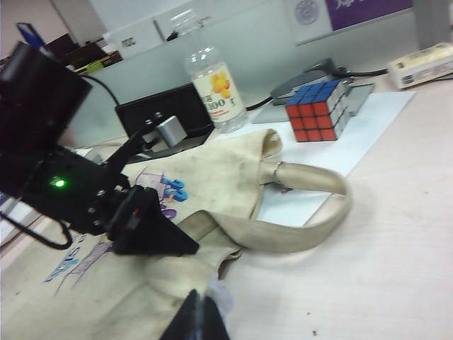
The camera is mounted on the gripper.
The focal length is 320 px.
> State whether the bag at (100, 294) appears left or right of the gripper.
Left, as far as I can tell.
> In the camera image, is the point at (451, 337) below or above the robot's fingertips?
In the camera image, the point at (451, 337) is below the robot's fingertips.
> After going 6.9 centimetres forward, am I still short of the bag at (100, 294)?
yes
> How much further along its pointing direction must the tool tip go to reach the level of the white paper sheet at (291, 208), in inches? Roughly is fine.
8 inches.
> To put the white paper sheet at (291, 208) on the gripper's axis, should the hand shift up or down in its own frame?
It's down in the gripper's frame.
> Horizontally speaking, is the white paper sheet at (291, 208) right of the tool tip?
yes
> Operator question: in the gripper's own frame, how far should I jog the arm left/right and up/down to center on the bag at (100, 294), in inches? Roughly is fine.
Move 5 inches to the left and 7 inches down.
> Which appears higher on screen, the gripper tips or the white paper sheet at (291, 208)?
In the 2D image, the white paper sheet at (291, 208) appears higher than the gripper tips.
